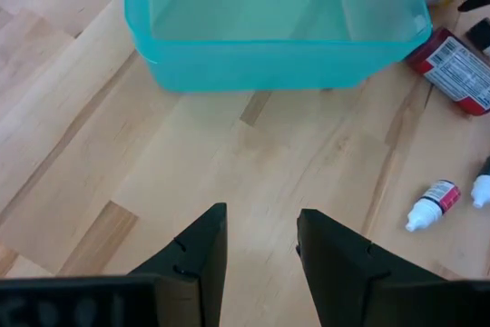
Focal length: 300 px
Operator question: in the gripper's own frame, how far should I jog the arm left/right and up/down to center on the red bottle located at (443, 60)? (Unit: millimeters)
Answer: The alignment correction needed for the red bottle located at (443, 60) in the gripper's own frame is 154 millimeters to the right and 56 millimeters up.
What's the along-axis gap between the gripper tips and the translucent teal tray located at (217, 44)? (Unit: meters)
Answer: The axial distance from the jaws to the translucent teal tray located at (217, 44) is 0.080 meters.
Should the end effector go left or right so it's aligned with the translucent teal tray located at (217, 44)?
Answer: Aligning the TCP with the translucent teal tray located at (217, 44) requires a shift to the left.
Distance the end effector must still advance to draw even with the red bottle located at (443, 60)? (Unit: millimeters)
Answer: To be level with the red bottle located at (443, 60), the gripper must still advance 153 millimeters.
